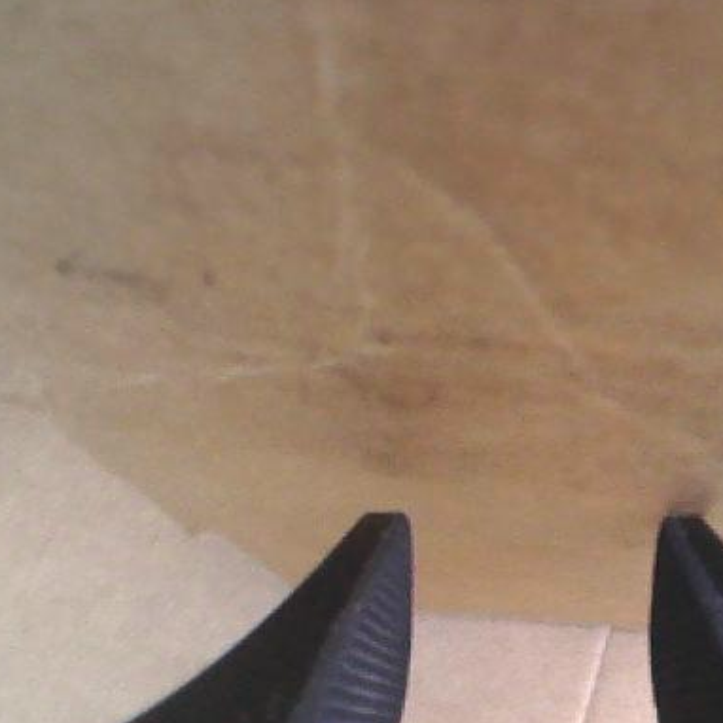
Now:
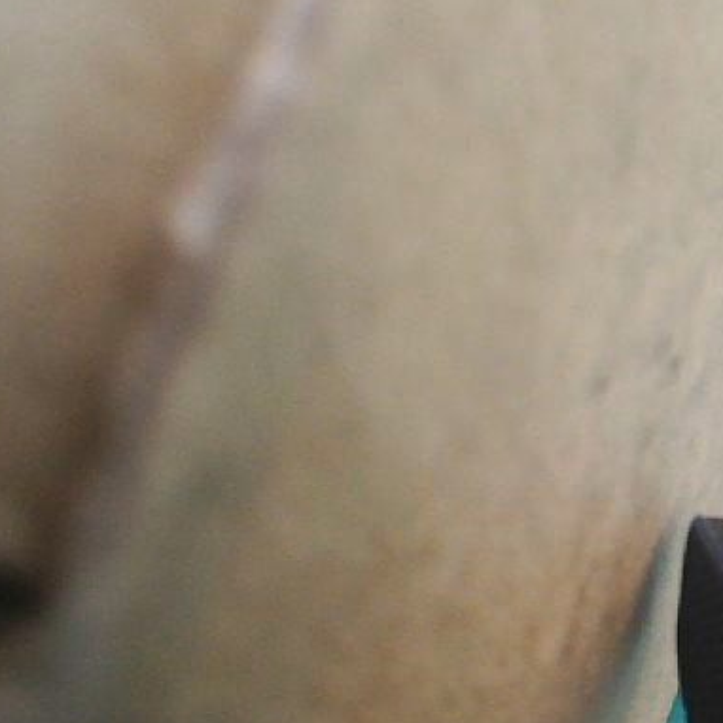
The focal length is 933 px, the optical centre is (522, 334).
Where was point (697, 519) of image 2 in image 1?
on the gripper
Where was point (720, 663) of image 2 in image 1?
on the gripper
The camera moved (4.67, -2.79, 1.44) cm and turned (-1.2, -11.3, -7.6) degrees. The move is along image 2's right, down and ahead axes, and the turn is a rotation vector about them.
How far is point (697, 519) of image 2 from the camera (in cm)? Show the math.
Same point in image 1: it moves with the camera, so can't triangulate
Depth ≈ 11.7 cm
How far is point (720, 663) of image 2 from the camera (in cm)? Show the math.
Same point in image 1: it moves with the camera, so can't triangulate
Depth ≈ 10.2 cm
